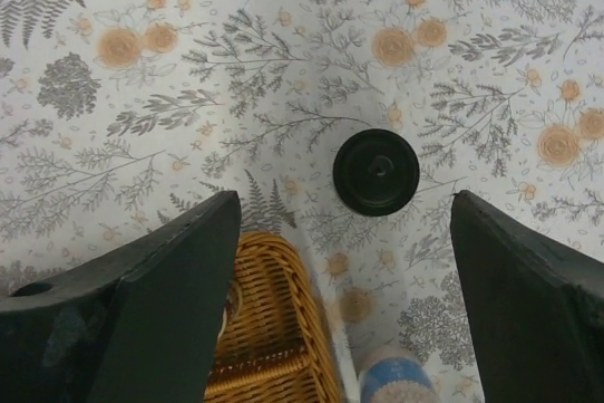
<question>Teleop check — nudging the hand 0.97 centimeters forward, would it still be short of the wicker at 273,364?</question>
<answer>yep</answer>
<question>In the direction the gripper is pointing, how far off is the floral cloth at 148,31? Roughly is fine.</question>
<answer>30 centimeters</answer>
<question>How far does the floral cloth at 148,31 sit to either side of the jaws? Roughly is fine.</question>
<answer>19 centimeters to the left</answer>
